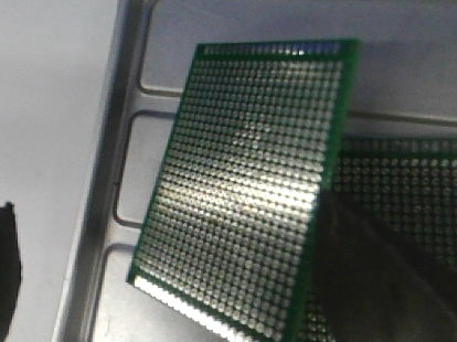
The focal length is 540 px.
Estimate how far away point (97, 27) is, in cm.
18.9
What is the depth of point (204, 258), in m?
0.14
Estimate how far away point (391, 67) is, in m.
0.15
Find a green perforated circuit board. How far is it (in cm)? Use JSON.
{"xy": [223, 250], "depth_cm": 13.4}
